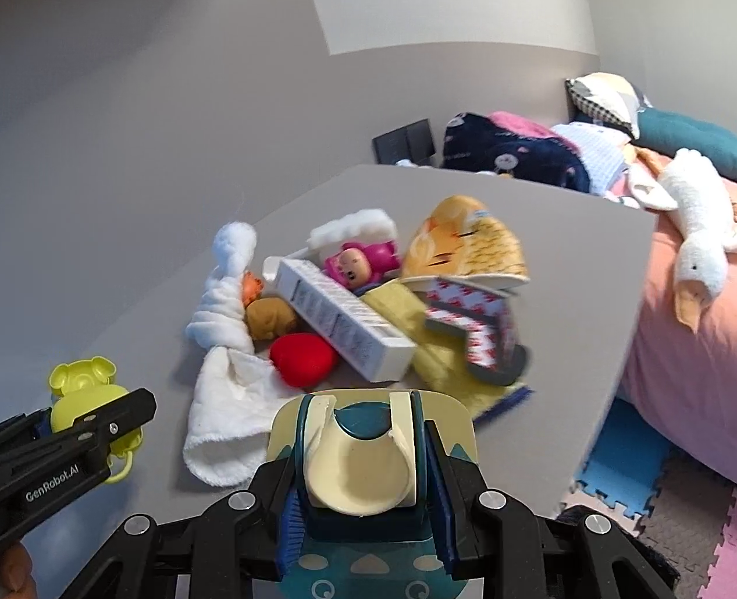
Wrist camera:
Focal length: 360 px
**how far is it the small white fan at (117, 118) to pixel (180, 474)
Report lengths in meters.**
Not in this picture

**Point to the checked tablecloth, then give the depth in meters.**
Not visible

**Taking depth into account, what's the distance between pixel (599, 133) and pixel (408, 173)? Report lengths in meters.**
1.283

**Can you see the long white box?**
Yes

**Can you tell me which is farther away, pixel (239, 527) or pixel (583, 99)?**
pixel (583, 99)

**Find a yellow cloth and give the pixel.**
(427, 332)

